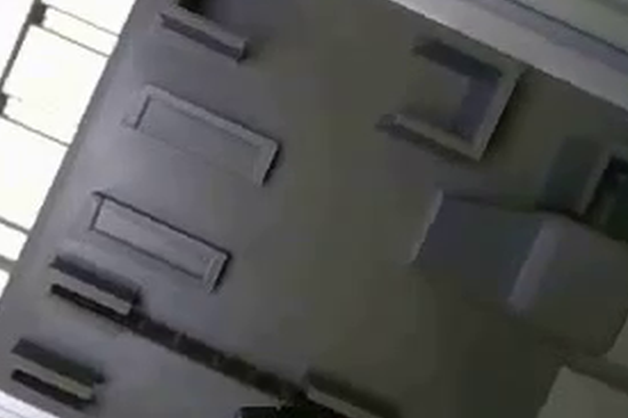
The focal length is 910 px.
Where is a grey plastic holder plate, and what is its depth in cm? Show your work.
Pixel: (279, 129)
Edge pixels: (77, 140), (560, 363)
Span in the image = sqrt((560 - 77)^2 + (363 - 140)^2) = 532 px
Actual span: about 21.5 cm
Depth = focal length * actual span / span in the image = 910 * 21.5 / 532 = 36.8 cm
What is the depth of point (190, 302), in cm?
36.0
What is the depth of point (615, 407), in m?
0.371
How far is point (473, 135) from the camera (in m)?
0.324
